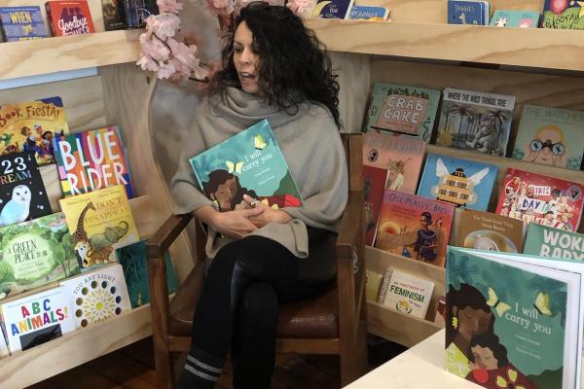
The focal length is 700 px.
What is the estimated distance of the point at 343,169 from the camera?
2107 millimetres

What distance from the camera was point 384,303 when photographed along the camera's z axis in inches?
92.6

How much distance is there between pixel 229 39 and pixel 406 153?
71cm

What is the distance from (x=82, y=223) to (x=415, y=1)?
1.28 meters

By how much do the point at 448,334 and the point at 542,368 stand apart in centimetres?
20

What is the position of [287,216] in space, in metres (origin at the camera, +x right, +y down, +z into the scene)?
(-0.01, 0.06, 2.07)

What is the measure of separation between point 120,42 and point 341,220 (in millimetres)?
859

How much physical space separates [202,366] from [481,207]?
988 millimetres

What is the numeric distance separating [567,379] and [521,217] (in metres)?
0.99

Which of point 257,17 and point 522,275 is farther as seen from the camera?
point 257,17

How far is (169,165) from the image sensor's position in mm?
2709

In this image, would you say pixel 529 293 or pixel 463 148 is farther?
pixel 463 148

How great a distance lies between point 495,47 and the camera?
181cm

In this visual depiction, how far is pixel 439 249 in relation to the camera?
7.41 feet

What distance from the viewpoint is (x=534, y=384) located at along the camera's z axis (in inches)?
47.1

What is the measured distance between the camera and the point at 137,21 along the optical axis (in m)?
2.21

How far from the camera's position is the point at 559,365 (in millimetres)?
1149

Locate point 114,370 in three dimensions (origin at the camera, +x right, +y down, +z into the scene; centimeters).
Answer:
(-65, 64, 257)

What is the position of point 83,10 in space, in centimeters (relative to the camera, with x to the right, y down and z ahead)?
(-64, -57, 216)

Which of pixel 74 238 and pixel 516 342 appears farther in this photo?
pixel 74 238

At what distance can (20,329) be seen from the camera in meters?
2.09
